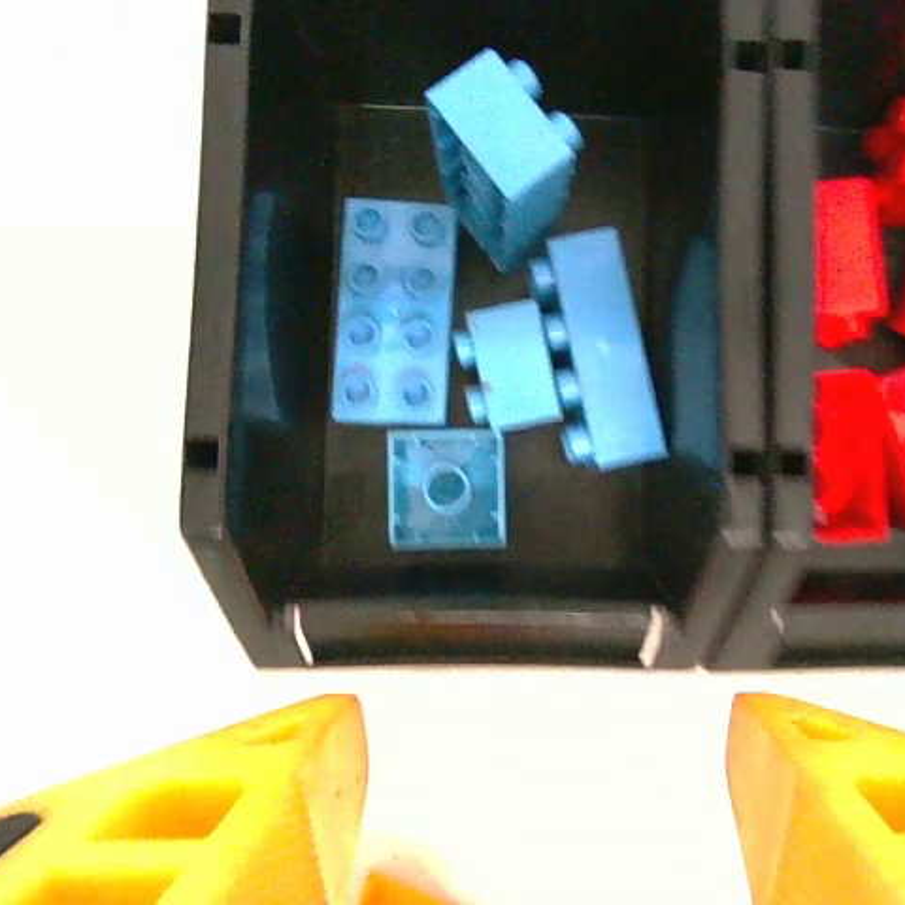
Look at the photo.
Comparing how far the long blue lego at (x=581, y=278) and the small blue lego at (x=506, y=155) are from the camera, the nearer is the small blue lego.
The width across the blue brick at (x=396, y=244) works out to 0.03 metres.
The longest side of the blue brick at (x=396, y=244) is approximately 0.06 metres.
